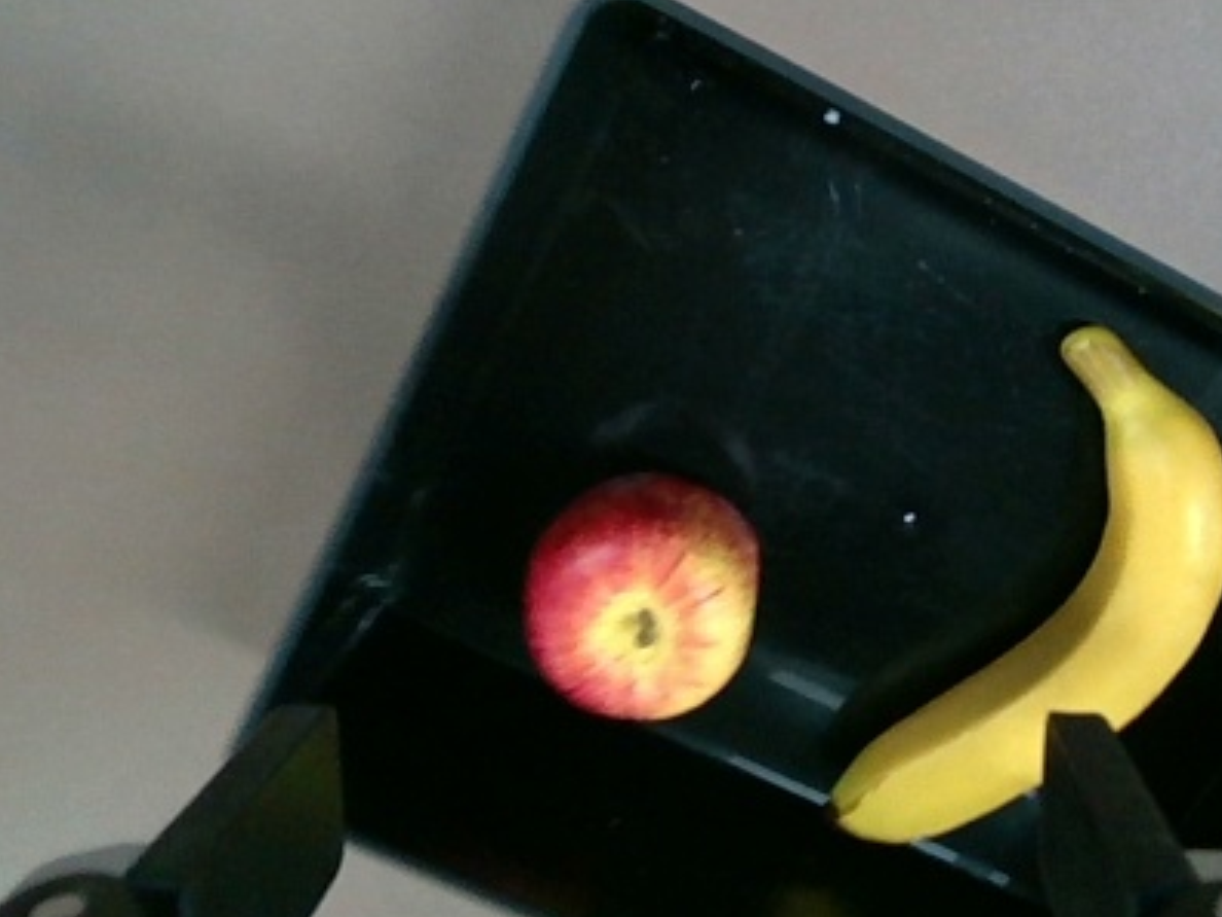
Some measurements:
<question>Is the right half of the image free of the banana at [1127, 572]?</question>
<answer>No</answer>
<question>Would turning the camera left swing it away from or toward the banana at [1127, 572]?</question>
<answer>Away from</answer>
